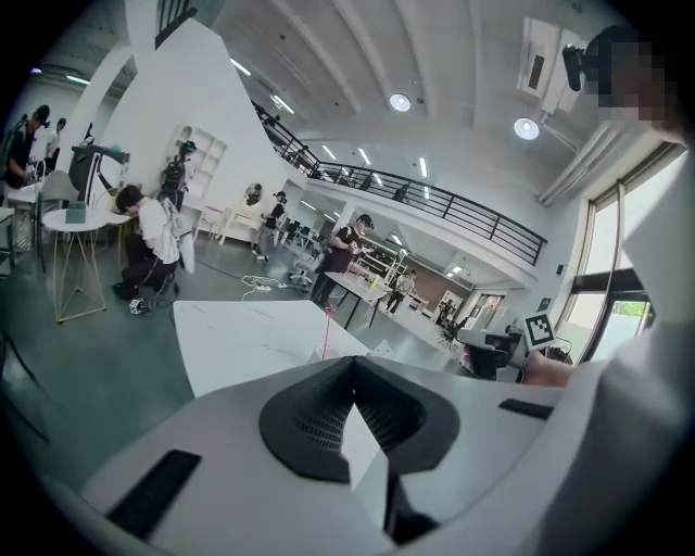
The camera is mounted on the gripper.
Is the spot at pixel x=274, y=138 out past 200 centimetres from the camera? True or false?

True

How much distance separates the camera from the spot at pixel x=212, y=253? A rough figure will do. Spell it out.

Two hundred thirty-three centimetres

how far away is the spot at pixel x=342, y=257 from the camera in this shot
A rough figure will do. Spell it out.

Two hundred forty-seven centimetres

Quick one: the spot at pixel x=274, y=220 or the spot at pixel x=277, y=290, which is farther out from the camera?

The spot at pixel x=274, y=220

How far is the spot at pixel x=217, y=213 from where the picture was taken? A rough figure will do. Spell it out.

Two hundred sixty-two centimetres

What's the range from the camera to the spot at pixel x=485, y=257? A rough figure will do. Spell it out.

Two hundred ninety-nine centimetres

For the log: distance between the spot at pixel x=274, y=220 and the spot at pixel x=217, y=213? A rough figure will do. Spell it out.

One hundred twenty-four centimetres

